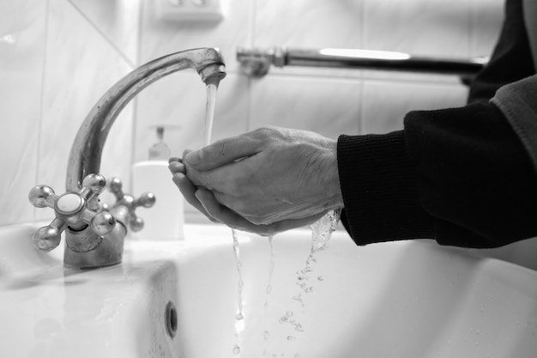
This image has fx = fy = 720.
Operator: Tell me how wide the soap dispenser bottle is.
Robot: ~6.0 cm
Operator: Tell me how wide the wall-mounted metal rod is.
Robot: ~3.0 cm
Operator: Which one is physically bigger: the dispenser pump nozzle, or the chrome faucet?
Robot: The chrome faucet
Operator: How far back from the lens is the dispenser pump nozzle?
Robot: ~102.3 cm
